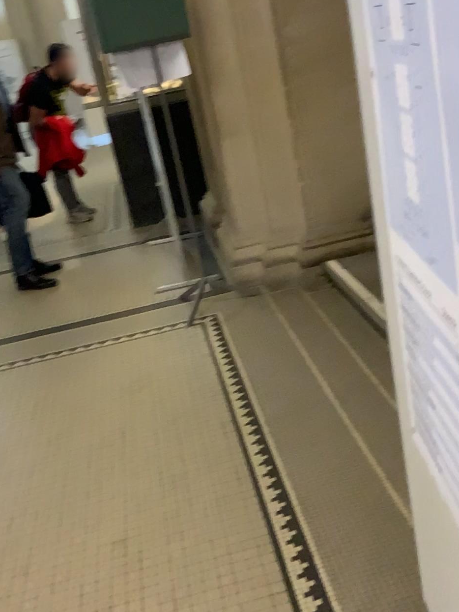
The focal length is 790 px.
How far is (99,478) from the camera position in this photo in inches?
115

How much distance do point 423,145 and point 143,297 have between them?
3.95 m

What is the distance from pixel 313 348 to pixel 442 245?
2.69 meters

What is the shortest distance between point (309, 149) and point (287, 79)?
0.38m

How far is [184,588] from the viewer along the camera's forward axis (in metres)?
2.22

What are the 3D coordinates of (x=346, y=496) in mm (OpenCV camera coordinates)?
(375, 609, 2482)

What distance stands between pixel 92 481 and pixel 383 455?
1.07 metres

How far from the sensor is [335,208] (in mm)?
4374

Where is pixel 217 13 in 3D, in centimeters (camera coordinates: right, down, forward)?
(-6, -155, 424)

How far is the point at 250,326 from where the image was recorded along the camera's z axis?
4.06 meters

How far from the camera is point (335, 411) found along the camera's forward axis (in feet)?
9.94

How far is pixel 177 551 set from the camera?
2389 millimetres

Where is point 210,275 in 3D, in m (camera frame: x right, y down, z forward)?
(-0.12, -0.19, 4.97)

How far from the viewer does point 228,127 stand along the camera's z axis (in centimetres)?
448

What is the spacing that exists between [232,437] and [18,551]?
34.4 inches

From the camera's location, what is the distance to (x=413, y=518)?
167 centimetres

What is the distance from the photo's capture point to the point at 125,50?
409 centimetres
